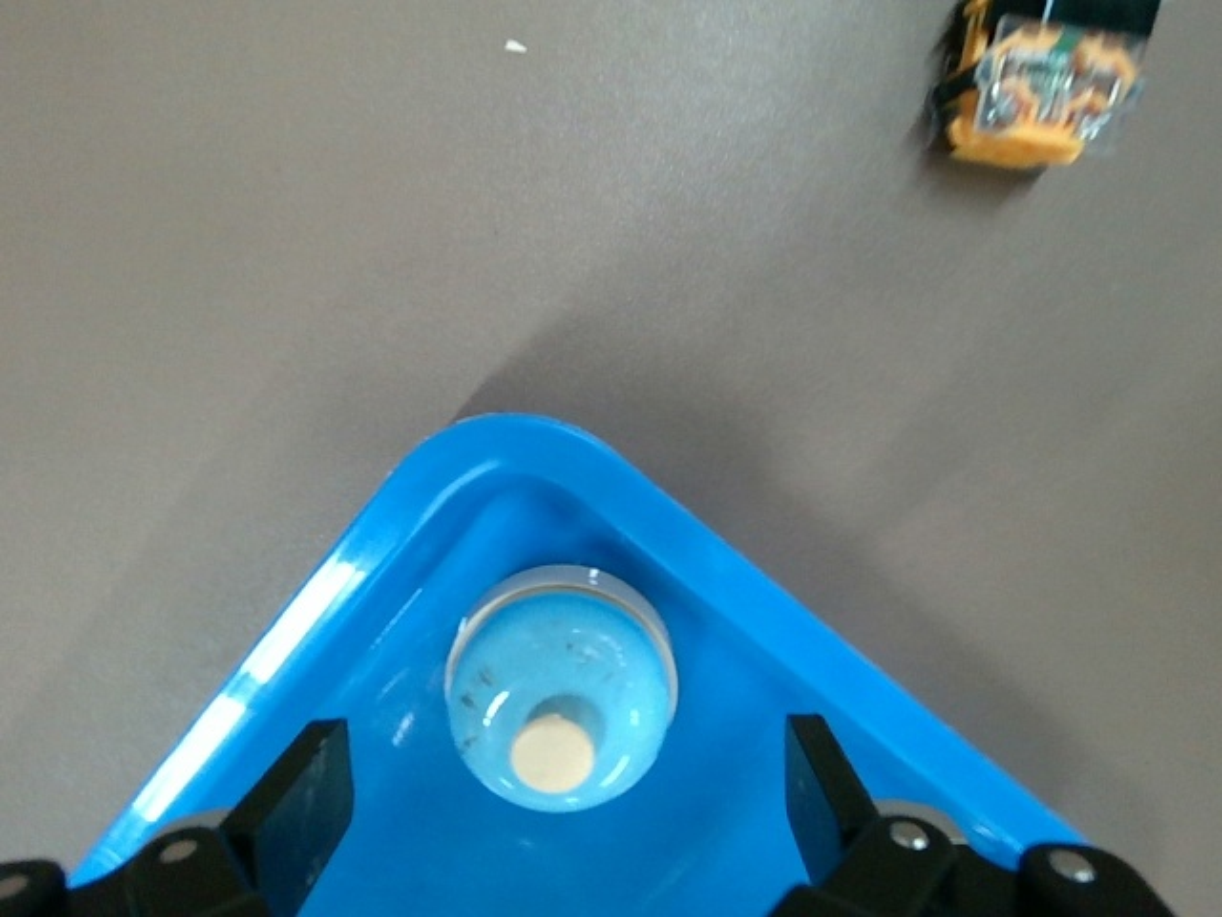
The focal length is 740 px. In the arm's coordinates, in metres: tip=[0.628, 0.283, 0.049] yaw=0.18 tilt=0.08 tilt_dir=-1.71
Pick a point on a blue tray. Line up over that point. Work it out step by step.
Blue tray: pixel (503, 495)
Going straight down, the gripper lands at: (571, 697)
Gap right in the picture ~ -0.020 m
Gap up in the picture ~ 0.043 m
Picture right, in the arm's axes = (cos(yaw), sin(yaw)) = (cos(0.18), sin(0.18)) = (0.984, 0.179)
Picture up, in the arm's axes = (-sin(yaw), cos(yaw)) = (-0.179, 0.984)
Move = gap right * picture right + gap up * picture up = -0.020 * (0.984, 0.179) + 0.043 * (-0.179, 0.984) = (-0.027, 0.039) m
Target = tip + move = (0.628, 0.283) + (-0.027, 0.039) = (0.601, 0.322) m
Distance to move = sqrt((-0.027)**2 + 0.039**2) = 0.047 m
Lined up before the move (within 0.02 m)? 0.047 >= 0.02, so no
